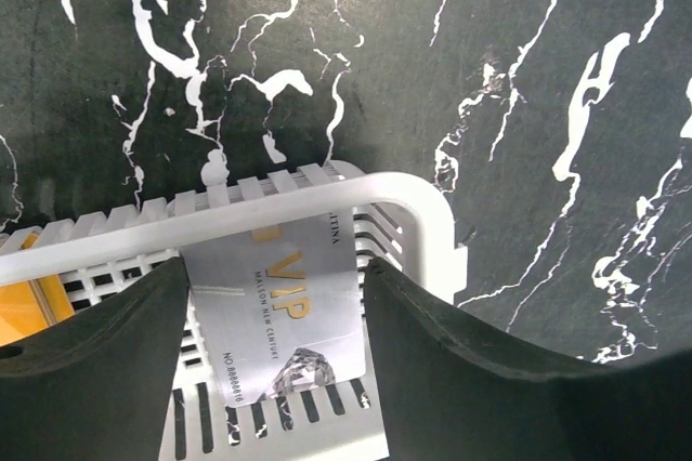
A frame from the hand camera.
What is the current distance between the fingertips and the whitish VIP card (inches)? About 0.2 inches
